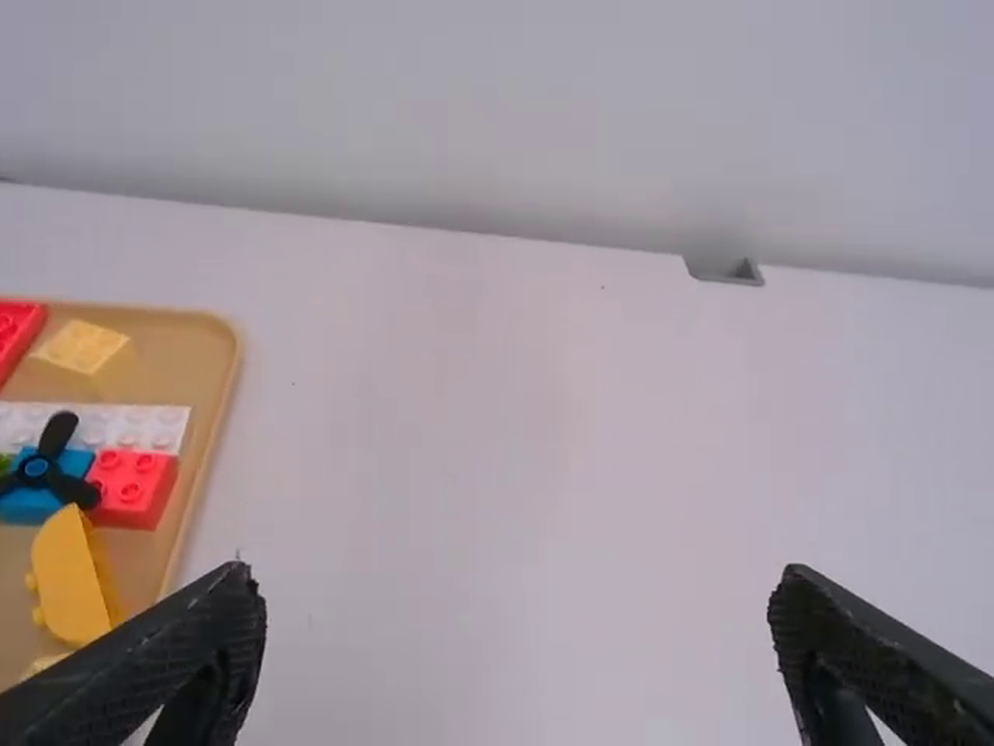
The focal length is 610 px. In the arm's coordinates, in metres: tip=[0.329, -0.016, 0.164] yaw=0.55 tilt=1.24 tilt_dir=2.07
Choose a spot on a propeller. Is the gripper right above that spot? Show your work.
Propeller: pixel (59, 429)
Going straight down, the gripper lands: below the image
Gap right in the image: about -0.198 m
Gap up in the image: about 0.145 m
Image right, in the arm's axes = (cos(yaw), sin(yaw)) = (cos(0.55), sin(0.55)) = (0.853, 0.523)
Image up, in the arm's axes = (-sin(yaw), cos(yaw)) = (-0.523, 0.853)
Move = gap right * image right + gap up * image up = -0.198 * (0.853, 0.523) + 0.145 * (-0.523, 0.853) = (-0.245, 0.020) m
Goal = tip + move = (0.329, -0.016) + (-0.245, 0.020) = (0.084, 0.004) m
Length of the move = sqrt((-0.245)^2 + 0.020^2) = 0.246 m
Lined up (within 0.02 m)? 0.246 >= 0.02, so no
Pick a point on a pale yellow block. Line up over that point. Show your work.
Pale yellow block: pixel (86, 347)
Going straight down, the gripper lands: below the image
Gap right in the image: about -0.216 m
Gap up in the image: about 0.206 m
Image right, in the arm's axes = (cos(yaw), sin(yaw)) = (cos(0.55), sin(0.55)) = (0.853, 0.523)
Image up, in the arm's axes = (-sin(yaw), cos(yaw)) = (-0.523, 0.853)
Move = gap right * image right + gap up * image up = -0.216 * (0.853, 0.523) + 0.206 * (-0.523, 0.853) = (-0.292, 0.063) m
Goal = tip + move = (0.329, -0.016) + (-0.292, 0.063) = (0.037, 0.047) m
Length of the move = sqrt((-0.292)^2 + 0.063^2) = 0.299 m
Lined up already (within 0.02 m)? 0.299 >= 0.02, so no
